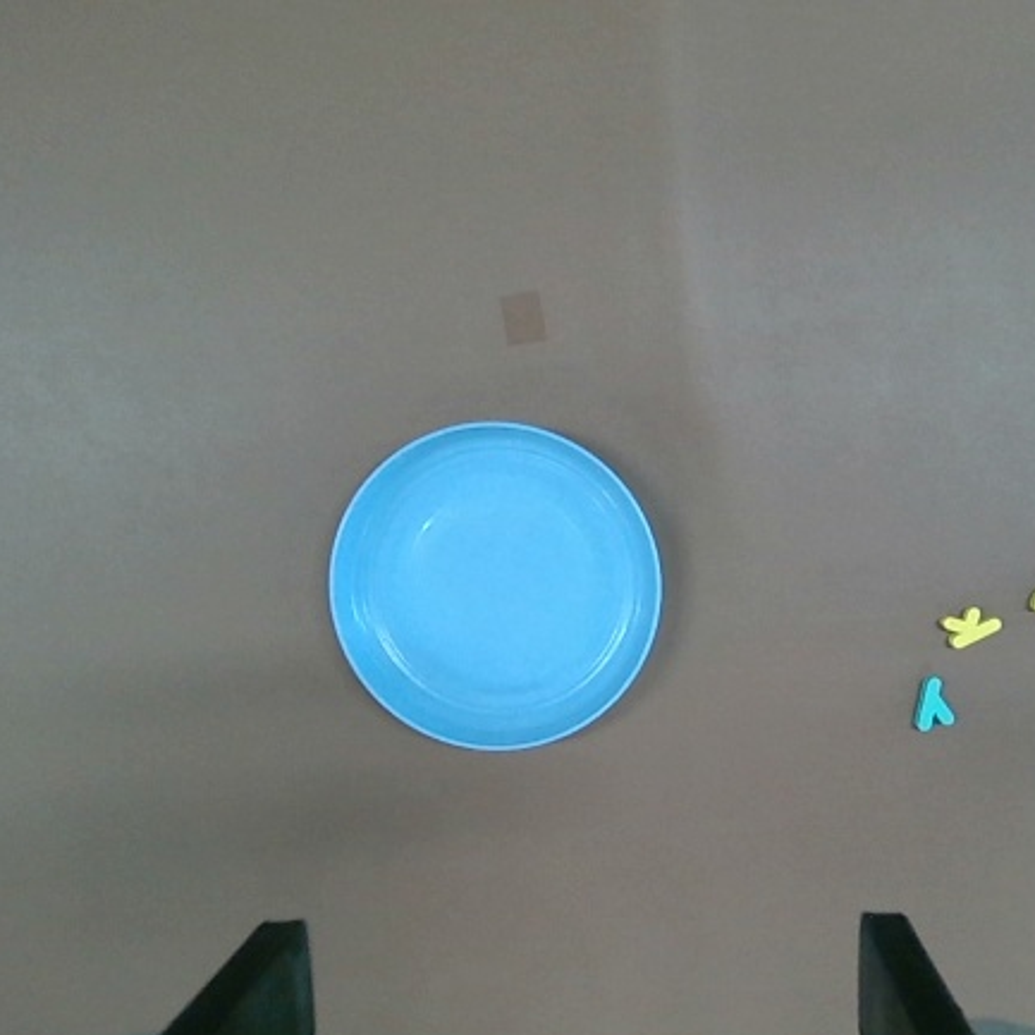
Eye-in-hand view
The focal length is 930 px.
Can the hand, opened 300 mm, get around the blue plate at (493, 550)?
Options: Yes | No
Yes
Estimate depth: the blue plate at (493, 550).
Options: 303 mm | 569 mm | 161 mm
569 mm
